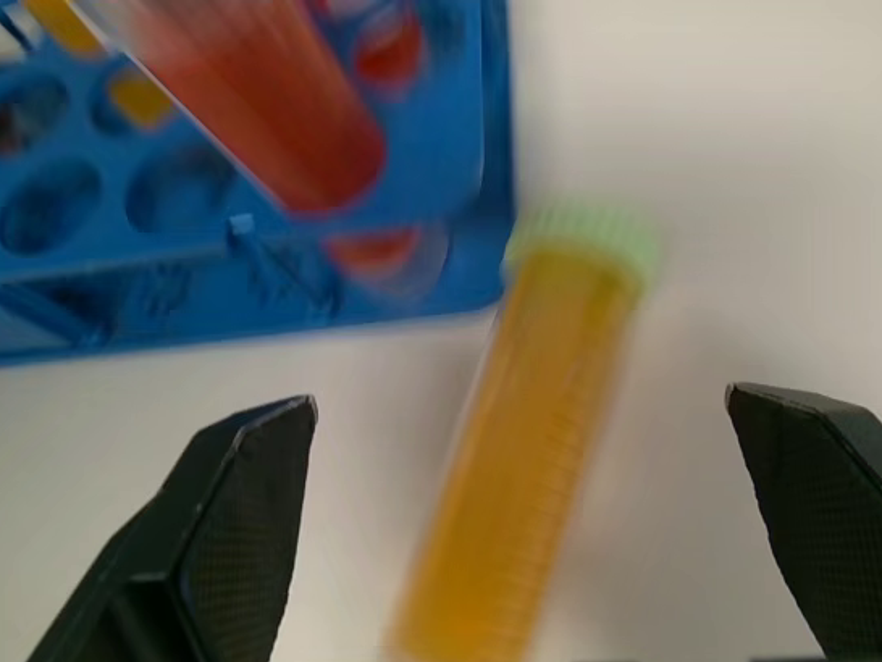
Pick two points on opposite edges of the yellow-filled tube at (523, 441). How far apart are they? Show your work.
True size ≈ 2.8 cm
Opposite edges: (465, 423), (586, 462)
Size in pixels = √((586 − 465)² + (462 − 423)²) = 127 px
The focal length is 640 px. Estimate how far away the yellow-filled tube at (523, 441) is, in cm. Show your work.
Depth = focal length × true size ÷ size in pixels = 640 × 2.8 ÷ 127 = 14.1 cm
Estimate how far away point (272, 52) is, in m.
0.105
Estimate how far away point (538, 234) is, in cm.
15.0
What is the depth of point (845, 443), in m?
0.074
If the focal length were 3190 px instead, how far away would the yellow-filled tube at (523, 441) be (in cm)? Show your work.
Depth = focal length × true size ÷ size in pixels = 3190 × 2.8 ÷ 127 = 70.3 cm
